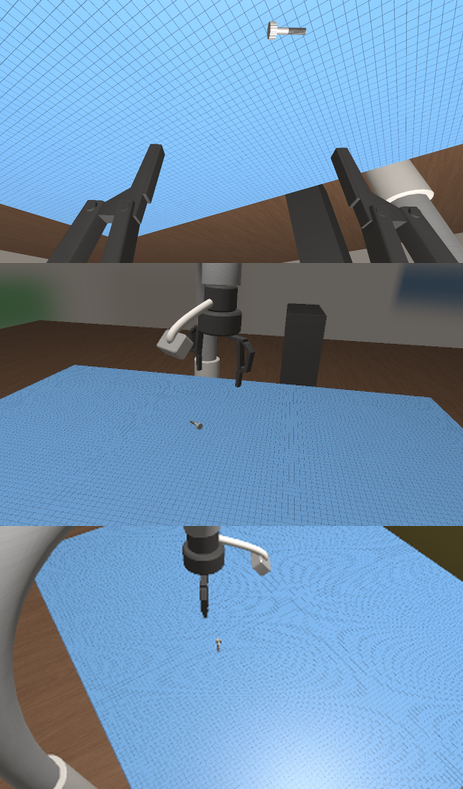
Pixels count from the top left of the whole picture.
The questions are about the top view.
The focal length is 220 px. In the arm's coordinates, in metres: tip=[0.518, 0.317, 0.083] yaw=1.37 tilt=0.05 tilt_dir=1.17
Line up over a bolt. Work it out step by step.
Bolt: pixel (275, 31)
Going straight down, the gripper lands at: (237, 54)
Gap right in the image ≈ 0.031 m
Gap up in the image ≈ 0.027 m
Image right, in the arm's axes = (cos(yaw), sin(yaw)) = (cos(1.37), sin(1.37)) = (0.199, 0.980)
Image up, in the arm's axes = (-sin(yaw), cos(yaw)) = (-0.980, 0.199)
Move = gap right × image right + gap up × image up = 0.031 × (0.199, 0.980) + 0.027 × (-0.980, 0.199) = (-0.020, 0.036) m
New position = tip + move = (0.518, 0.317) + (-0.020, 0.036) = (0.498, 0.353) m
Distance to move = √((-0.020)² + 0.036²) = 0.041 m
Already lined up (within 0.02 m)? 0.041 ≥ 0.02, so no
